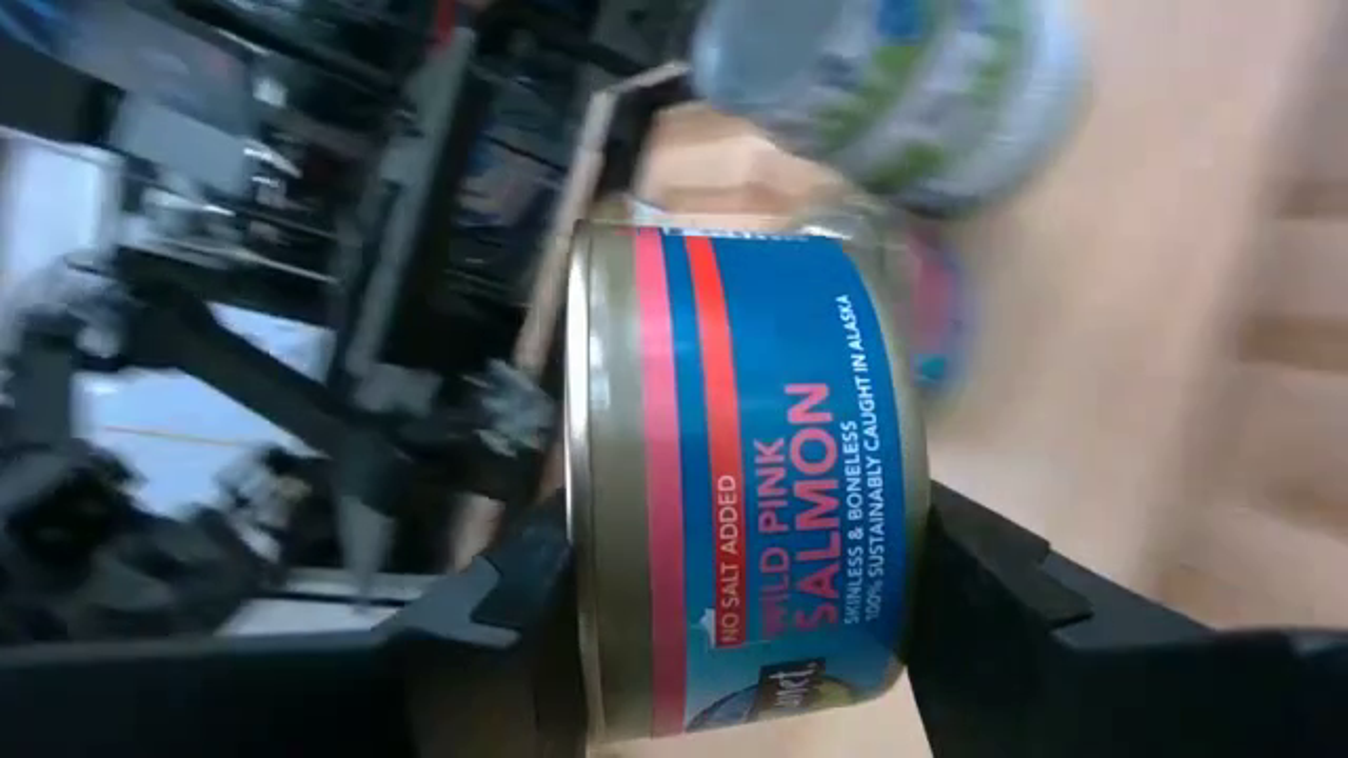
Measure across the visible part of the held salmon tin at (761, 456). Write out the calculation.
Physical size ≈ 4.4 cm
Edge pixels: (568, 472), (922, 444)
Size in pixels = √((922 - 568)² + (472 - 444)²) = 355 px
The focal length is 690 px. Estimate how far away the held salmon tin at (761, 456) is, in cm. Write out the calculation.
Depth = focal length · physical size / size in pixels = 690 · 4.4 / 355 = 8.6 cm
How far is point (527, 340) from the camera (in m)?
0.76
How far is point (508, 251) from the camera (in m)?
3.45
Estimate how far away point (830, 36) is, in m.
0.18
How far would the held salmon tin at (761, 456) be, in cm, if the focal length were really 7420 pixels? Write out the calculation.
Depth = focal length · physical size / size in pixels = 7420 · 4.4 / 355 = 92.0 cm
